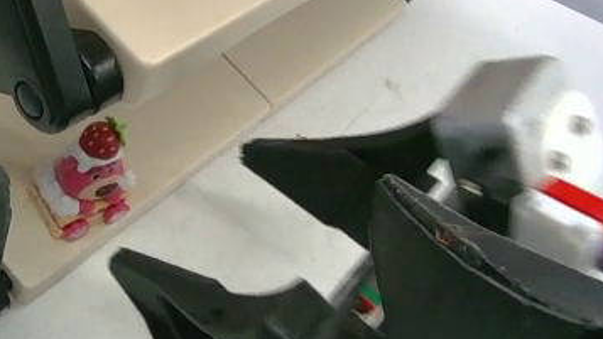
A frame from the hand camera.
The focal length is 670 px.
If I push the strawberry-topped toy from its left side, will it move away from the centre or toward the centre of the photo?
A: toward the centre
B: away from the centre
A
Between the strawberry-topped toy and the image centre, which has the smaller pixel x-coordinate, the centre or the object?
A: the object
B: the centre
A
